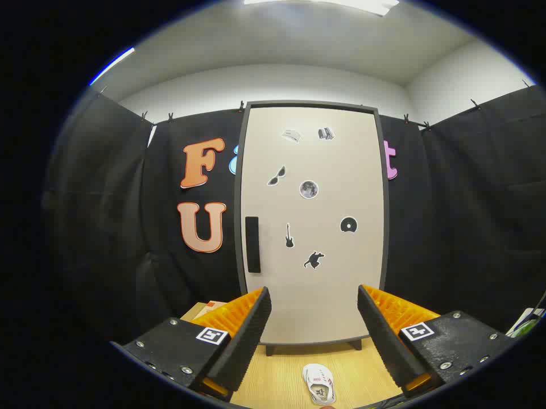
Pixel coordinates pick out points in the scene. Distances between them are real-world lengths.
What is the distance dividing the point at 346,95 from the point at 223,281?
1960 mm

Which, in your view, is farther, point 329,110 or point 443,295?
point 443,295

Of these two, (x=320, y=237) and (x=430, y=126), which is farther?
(x=430, y=126)

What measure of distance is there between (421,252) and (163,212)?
1.651 m

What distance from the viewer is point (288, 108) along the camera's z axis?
45.8 cm

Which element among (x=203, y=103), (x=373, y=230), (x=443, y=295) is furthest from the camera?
(x=203, y=103)

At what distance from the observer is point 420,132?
0.969 metres

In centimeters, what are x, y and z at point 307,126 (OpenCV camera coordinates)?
(8.3, -23.5, 44.6)

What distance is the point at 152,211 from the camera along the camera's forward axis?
1017 millimetres

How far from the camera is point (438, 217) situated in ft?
2.799

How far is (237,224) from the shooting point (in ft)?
1.471

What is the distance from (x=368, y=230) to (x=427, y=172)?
99.7 cm

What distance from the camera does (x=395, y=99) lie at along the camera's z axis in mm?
1362

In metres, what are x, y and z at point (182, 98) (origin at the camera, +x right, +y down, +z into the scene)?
(-0.951, -1.165, 1.368)

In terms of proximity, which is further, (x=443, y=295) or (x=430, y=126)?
(x=430, y=126)

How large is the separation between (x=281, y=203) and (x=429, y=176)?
1.154 metres

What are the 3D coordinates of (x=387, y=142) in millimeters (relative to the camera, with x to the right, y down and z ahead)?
(709, -478, 975)

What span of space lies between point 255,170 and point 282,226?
167 mm

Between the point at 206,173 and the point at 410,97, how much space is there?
7.575 ft

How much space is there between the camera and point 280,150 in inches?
17.51

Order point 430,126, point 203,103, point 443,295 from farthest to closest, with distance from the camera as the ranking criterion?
point 203,103
point 430,126
point 443,295

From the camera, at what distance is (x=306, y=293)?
16.32 inches

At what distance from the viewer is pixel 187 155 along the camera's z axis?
104.1 centimetres
